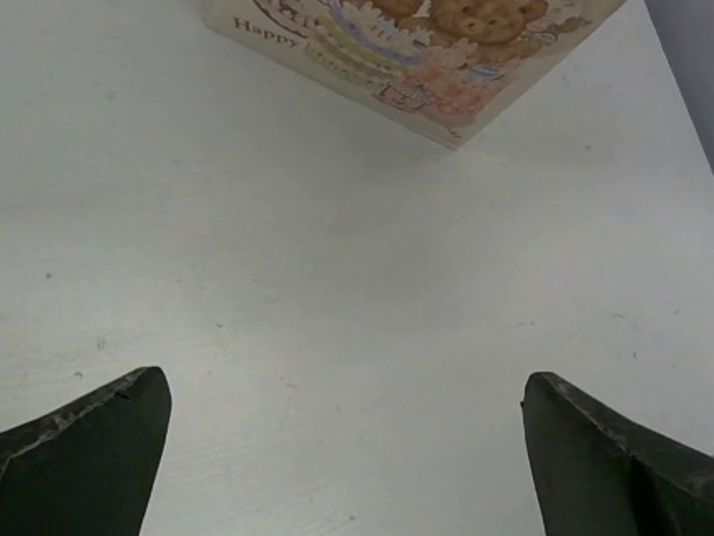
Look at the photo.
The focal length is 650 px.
quick q: the spot at pixel 570,203 farther from cam than the spot at pixel 239,364? -> Yep
How far away from the viewer does the spot at pixel 57,452 sit? -> Approximately 9.7 cm
Compare the depth of the spot at pixel 20,208 and the spot at pixel 517,419; which is closer to the camera? -> The spot at pixel 20,208
